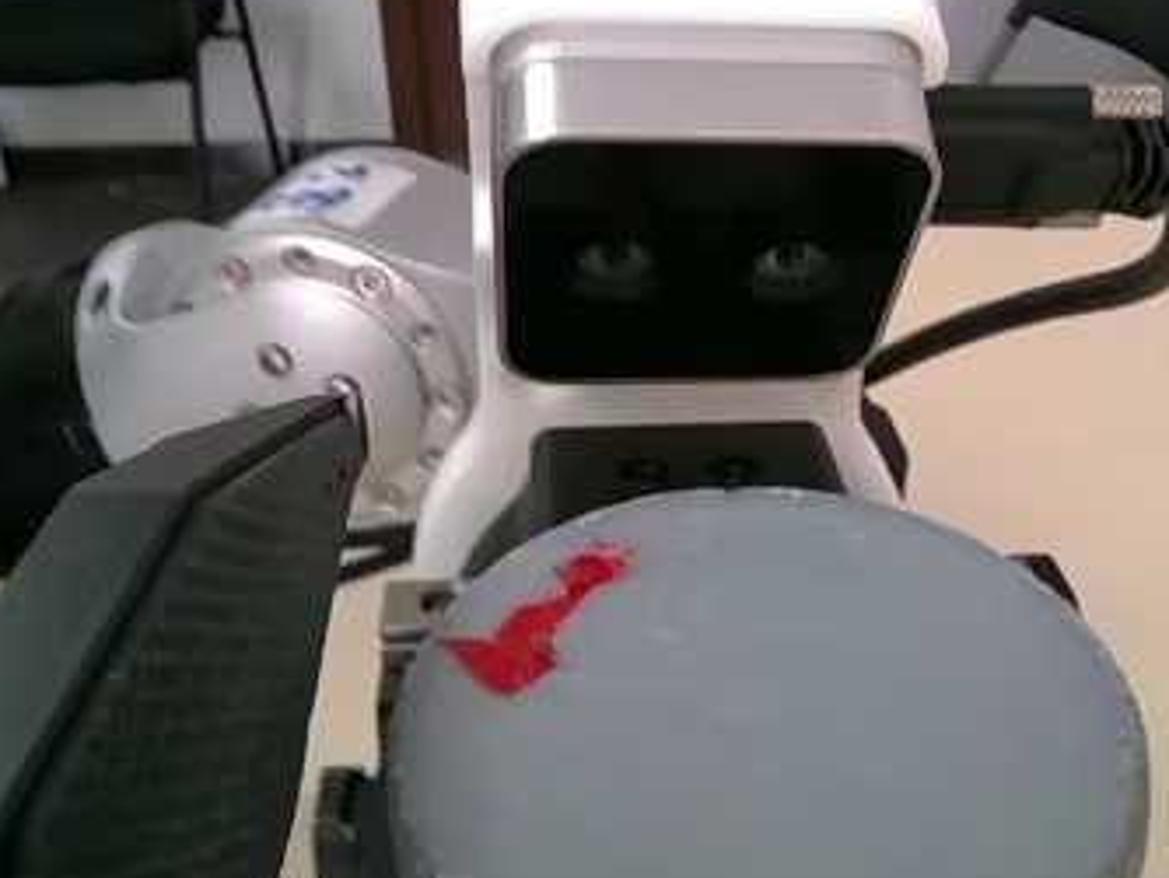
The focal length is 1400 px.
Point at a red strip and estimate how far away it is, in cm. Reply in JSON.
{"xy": [509, 659], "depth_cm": 8.5}
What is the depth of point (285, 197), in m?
0.24
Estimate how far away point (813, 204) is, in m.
0.14
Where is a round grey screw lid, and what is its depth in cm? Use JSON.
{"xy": [771, 781], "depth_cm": 7.6}
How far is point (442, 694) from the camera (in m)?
0.09
